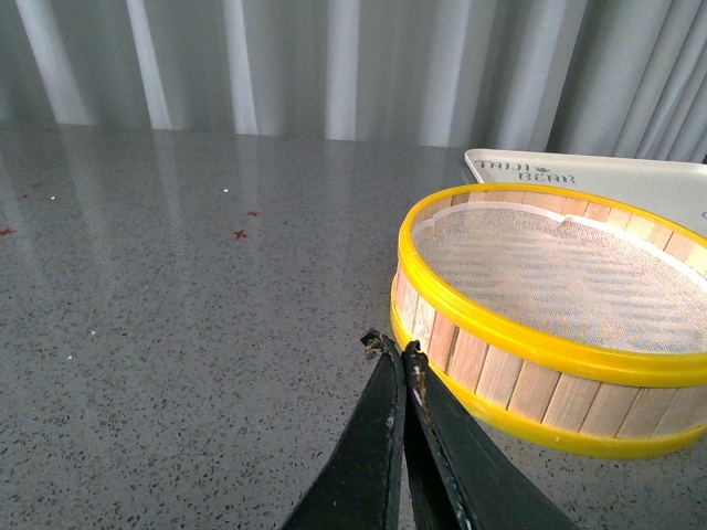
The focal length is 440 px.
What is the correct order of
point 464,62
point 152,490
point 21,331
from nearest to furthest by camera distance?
point 152,490 → point 21,331 → point 464,62

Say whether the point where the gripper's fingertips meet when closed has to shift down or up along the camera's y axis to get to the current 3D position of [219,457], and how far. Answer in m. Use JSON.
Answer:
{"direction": "down", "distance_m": 0.071}

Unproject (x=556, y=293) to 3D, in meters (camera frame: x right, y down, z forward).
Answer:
(0.143, 0.015, 0.309)

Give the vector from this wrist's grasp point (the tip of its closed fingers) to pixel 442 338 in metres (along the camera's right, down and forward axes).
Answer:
(0.041, 0.016, 0.146)

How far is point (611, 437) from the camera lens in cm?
22.3

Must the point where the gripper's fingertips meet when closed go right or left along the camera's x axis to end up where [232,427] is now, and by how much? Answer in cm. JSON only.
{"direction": "left", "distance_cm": 7.3}

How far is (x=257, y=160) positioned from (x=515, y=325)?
495mm

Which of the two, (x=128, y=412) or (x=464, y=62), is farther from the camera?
(x=464, y=62)

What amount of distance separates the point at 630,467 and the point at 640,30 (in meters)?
0.616

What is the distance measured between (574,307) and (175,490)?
0.859ft

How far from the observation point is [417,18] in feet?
2.065

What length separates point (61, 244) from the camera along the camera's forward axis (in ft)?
1.293

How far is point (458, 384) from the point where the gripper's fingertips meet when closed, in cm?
16.0

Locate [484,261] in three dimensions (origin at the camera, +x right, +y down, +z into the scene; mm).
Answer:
(102, -8, 342)

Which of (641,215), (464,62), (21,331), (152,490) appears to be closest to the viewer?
(152,490)

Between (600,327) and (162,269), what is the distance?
0.328 metres

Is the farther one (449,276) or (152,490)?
(449,276)

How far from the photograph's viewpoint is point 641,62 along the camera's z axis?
615 mm

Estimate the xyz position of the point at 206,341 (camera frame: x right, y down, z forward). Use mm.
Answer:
(-97, 46, 290)

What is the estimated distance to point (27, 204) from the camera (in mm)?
462

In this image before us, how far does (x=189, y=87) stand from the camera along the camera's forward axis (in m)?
0.694

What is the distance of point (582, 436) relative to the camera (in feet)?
0.730

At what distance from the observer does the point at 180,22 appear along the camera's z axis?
641 millimetres

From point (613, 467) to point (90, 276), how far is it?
0.380 meters

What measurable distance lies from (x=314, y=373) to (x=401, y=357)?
0.185 metres

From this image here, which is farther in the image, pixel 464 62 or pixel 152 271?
pixel 464 62

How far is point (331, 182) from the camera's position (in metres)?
0.558
